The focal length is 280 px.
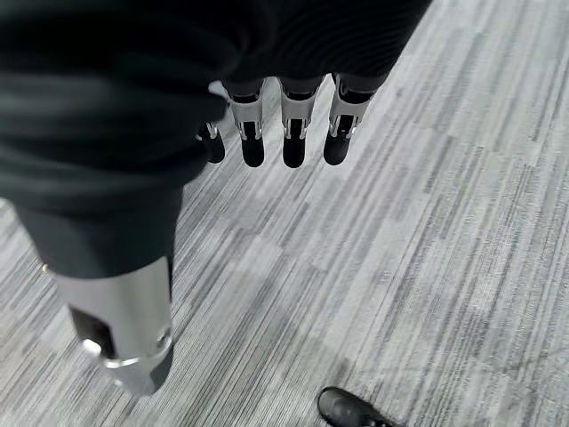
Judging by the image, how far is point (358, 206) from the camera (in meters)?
0.707

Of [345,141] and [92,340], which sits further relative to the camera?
[345,141]

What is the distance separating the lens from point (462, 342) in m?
0.596

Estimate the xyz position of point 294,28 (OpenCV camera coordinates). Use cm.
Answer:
(0.5, -4.3, 6.1)

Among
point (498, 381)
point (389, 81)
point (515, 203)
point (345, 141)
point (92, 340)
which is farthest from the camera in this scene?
point (389, 81)

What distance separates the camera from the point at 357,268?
0.661 metres

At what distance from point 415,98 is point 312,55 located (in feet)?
2.879

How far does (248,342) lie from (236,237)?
0.247 m

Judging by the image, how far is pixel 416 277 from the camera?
645 millimetres

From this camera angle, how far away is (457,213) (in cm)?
68.2

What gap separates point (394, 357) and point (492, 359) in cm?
19.9

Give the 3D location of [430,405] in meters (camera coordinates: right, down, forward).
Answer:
(0.323, 0.365, 0.565)

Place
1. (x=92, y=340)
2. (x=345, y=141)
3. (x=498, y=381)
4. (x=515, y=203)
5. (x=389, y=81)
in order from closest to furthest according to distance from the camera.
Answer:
(x=92, y=340) < (x=345, y=141) < (x=498, y=381) < (x=515, y=203) < (x=389, y=81)

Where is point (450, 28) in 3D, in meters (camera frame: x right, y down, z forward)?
(0.549, -0.601, 0.858)

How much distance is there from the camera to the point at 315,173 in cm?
74.7

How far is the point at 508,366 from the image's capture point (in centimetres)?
57.5

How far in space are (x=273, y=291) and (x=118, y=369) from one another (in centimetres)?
60.3

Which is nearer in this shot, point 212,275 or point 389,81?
point 212,275

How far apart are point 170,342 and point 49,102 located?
65 millimetres

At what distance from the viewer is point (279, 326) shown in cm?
63.6

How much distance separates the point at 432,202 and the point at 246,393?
62.1 centimetres

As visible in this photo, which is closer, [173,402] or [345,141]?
[345,141]

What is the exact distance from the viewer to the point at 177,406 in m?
0.603
